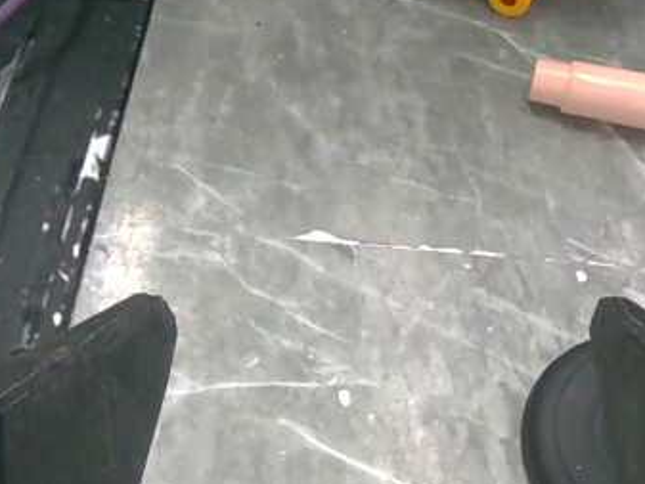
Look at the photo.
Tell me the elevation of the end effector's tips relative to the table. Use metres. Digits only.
0.244
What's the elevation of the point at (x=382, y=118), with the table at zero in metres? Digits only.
0.000
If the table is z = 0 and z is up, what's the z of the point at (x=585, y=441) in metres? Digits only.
0.016
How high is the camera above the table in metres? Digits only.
0.380
